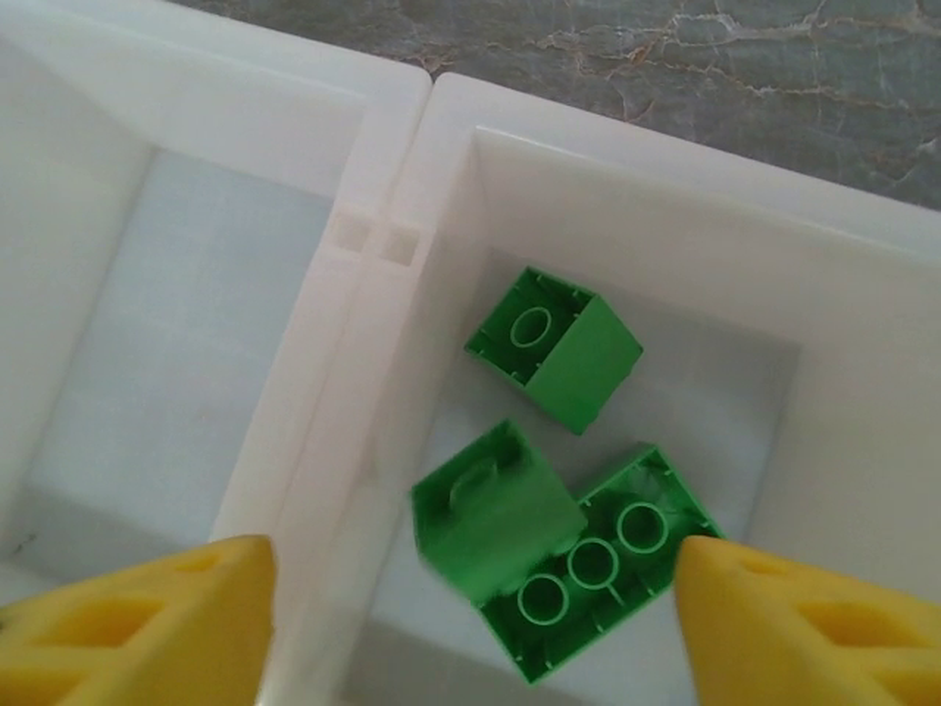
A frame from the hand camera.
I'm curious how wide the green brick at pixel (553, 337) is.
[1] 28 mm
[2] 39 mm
2
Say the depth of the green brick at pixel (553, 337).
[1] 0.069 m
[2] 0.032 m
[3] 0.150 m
3
